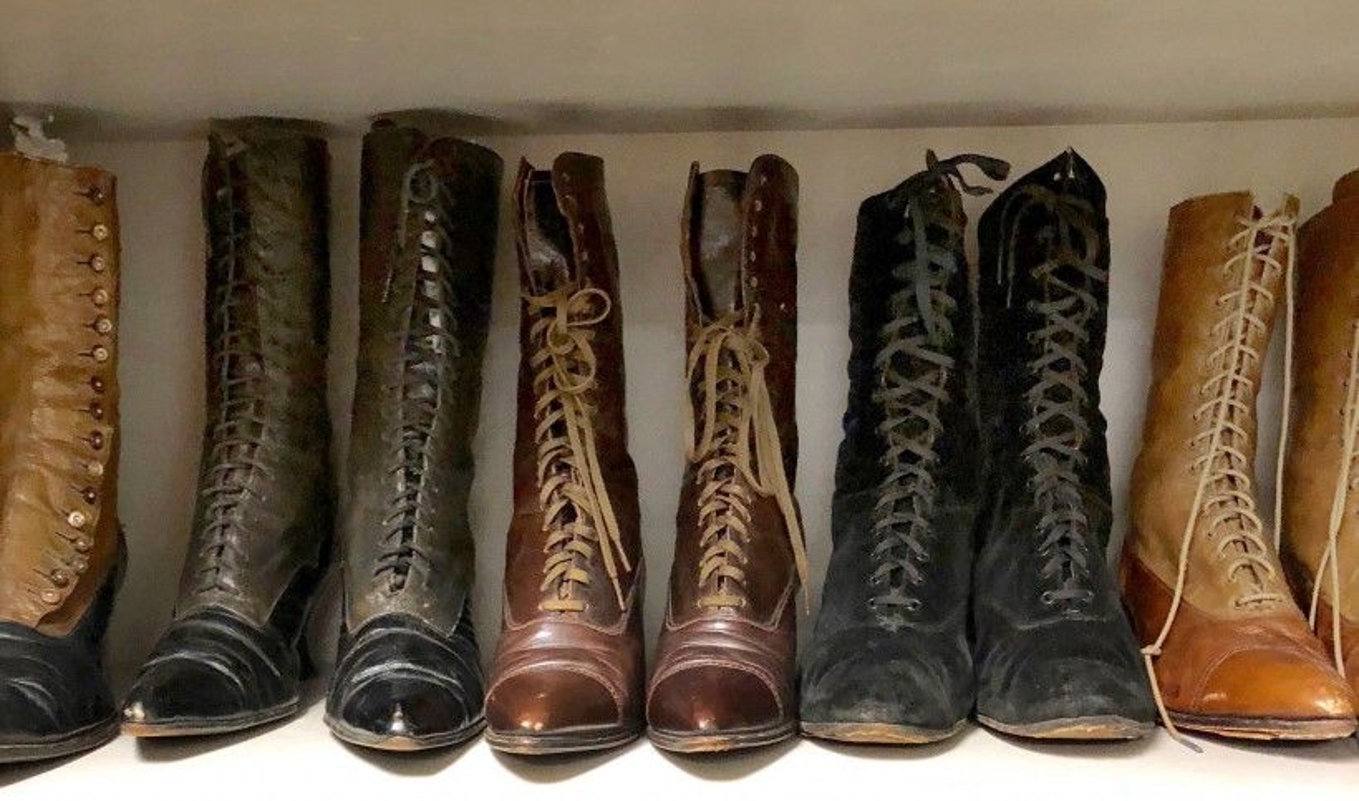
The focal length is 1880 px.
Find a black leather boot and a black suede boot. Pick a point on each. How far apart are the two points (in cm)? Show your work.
Black leather boot: pixel (416, 445), depth ≈ 105.7 cm
Black suede boot: pixel (902, 481), depth ≈ 104.0 cm
Offset across the image ≈ 27.2 cm
Depth offset = 105.7 - 104.0 = 1.7 cm
Straight-line distance = √(offset across the image² + depth offset²) = √(27.2² + 1.7²) = 27.3 cm
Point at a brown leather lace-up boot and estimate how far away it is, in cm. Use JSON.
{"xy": [570, 486], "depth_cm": 103.5}
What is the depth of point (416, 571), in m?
1.030
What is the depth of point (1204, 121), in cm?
113.3
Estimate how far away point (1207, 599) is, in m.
0.997
